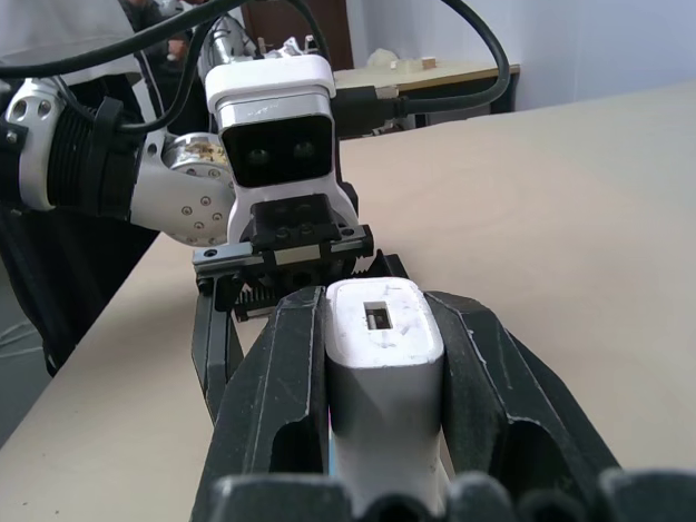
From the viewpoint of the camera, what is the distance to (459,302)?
0.09 meters

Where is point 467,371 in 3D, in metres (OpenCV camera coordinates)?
(0.019, 0.017, 0.070)

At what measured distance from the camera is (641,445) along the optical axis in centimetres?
16.4

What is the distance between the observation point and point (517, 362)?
67 mm

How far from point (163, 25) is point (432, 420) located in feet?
0.53

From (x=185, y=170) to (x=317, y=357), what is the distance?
0.670ft

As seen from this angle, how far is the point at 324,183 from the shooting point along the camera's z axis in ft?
0.63

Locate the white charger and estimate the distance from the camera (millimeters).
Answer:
(382, 380), 76 millimeters

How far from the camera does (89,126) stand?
22.2cm

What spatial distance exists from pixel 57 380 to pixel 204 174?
14.0 cm

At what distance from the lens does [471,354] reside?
70 millimetres

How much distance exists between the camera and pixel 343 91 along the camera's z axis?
0.18m

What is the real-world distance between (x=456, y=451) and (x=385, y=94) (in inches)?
5.74

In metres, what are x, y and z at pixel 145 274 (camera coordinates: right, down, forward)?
(-0.163, 0.011, 0.353)

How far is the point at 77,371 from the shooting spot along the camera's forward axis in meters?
0.25

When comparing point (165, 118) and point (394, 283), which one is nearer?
point (394, 283)

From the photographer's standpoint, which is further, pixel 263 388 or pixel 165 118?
pixel 165 118
